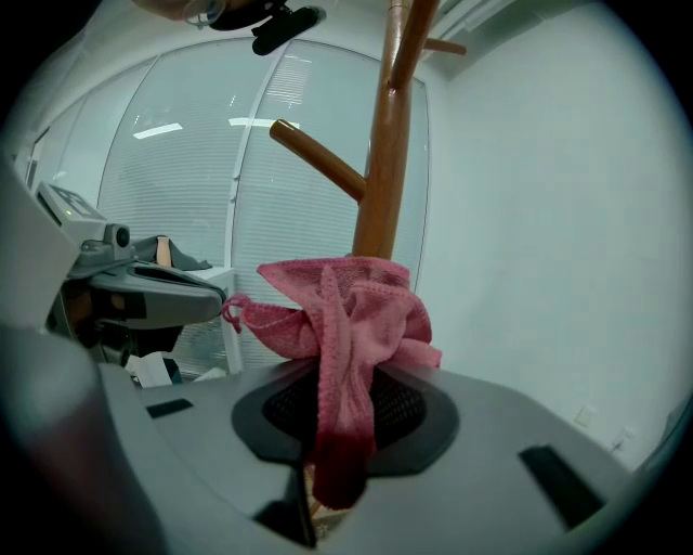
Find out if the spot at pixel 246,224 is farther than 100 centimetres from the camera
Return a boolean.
false
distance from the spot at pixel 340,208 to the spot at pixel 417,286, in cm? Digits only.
72.8
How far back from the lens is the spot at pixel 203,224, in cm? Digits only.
53.6
